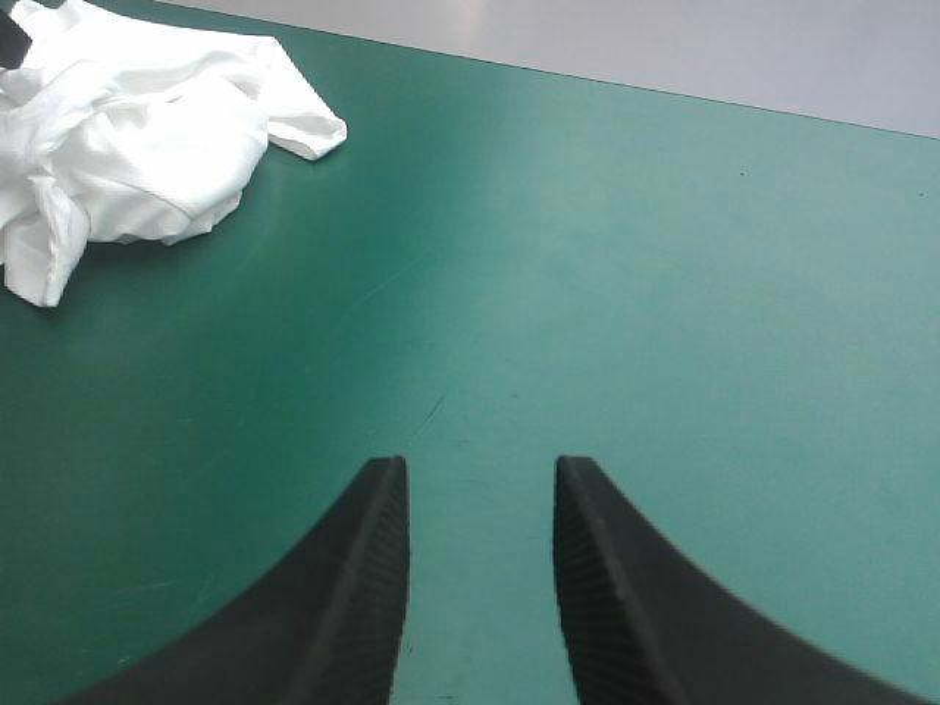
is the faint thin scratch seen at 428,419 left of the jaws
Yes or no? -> Yes.
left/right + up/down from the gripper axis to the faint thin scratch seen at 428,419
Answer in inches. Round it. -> 1 inch to the left; 4 inches down.
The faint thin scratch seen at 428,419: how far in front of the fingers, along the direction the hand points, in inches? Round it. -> Approximately 8 inches.
